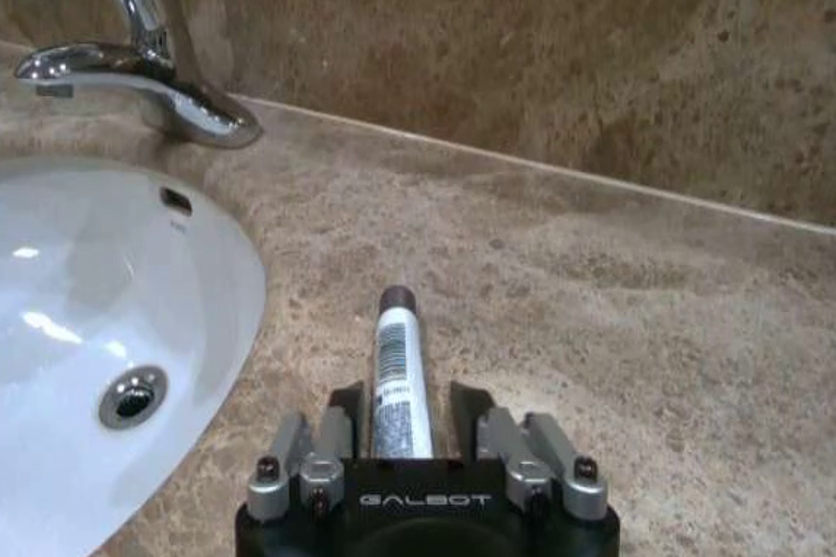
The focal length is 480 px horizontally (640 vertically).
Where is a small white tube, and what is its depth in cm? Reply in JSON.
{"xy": [396, 346], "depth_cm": 22.9}
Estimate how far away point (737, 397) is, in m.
0.220
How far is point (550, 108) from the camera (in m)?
0.354
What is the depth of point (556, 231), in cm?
31.7
